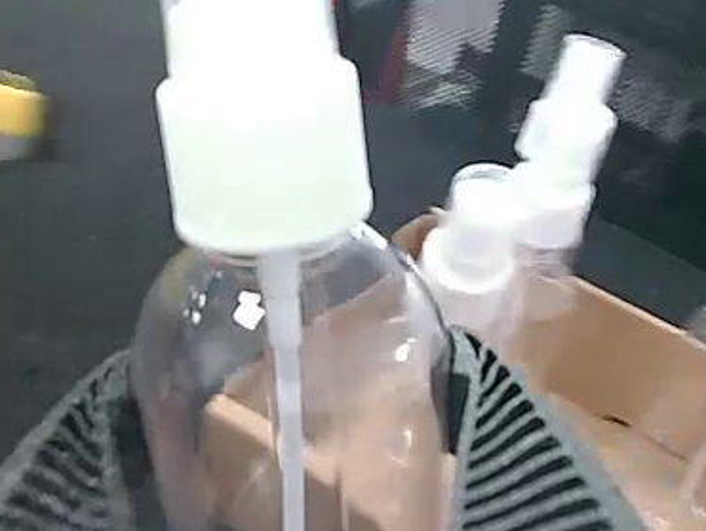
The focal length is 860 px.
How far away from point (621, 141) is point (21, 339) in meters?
0.496

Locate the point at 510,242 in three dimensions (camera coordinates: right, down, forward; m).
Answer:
(0.038, -0.006, 0.209)

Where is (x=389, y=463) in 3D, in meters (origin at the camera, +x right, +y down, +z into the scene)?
(0.005, 0.027, 0.117)

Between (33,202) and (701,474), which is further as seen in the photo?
(33,202)

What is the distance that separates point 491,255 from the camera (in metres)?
0.208

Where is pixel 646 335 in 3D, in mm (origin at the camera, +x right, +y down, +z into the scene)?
(110, 26, 330)

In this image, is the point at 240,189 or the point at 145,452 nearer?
the point at 240,189

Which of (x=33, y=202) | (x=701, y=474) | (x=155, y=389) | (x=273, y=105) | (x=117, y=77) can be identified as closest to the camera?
(x=273, y=105)

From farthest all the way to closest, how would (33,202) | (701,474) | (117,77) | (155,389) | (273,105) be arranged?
(117,77) → (33,202) → (701,474) → (155,389) → (273,105)

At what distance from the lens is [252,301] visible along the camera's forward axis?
0.108m

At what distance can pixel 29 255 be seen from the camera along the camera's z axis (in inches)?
14.37

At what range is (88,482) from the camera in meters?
0.100

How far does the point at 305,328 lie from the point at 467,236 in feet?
0.342

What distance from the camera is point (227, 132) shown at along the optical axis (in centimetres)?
9.3

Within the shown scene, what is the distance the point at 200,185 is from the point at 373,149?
402 mm

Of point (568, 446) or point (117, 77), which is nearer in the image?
point (568, 446)

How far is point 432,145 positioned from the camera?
1.679 ft

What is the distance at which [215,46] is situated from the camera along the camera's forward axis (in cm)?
9.1

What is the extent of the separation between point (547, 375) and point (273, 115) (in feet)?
0.945

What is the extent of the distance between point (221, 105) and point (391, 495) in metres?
0.059

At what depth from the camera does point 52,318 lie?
33.9cm

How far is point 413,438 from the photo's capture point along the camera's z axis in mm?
118

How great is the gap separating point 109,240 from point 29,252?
34mm
